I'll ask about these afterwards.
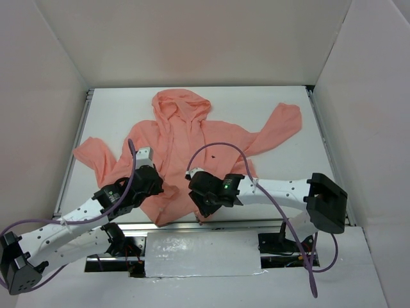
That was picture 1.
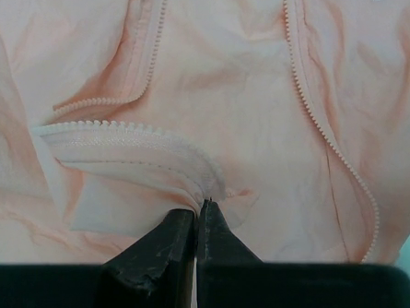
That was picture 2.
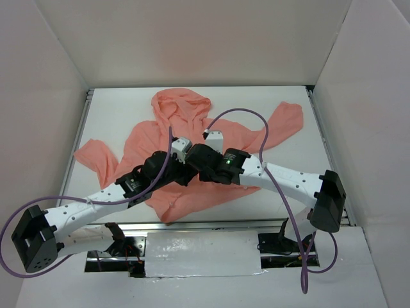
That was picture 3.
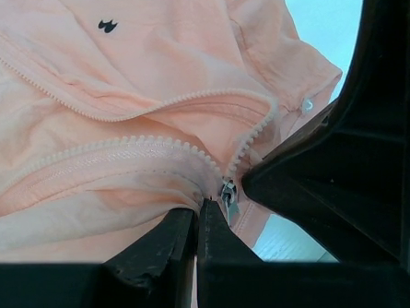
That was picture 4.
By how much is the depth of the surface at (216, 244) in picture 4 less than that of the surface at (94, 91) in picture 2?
165 mm.

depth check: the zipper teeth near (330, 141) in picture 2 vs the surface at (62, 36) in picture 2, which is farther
The zipper teeth near (330, 141) in picture 2.

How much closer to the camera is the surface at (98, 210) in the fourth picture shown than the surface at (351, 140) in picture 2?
165 mm.

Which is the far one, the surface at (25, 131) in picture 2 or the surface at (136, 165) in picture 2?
The surface at (25, 131) in picture 2.

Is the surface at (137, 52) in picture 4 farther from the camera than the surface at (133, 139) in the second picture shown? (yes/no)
Yes.

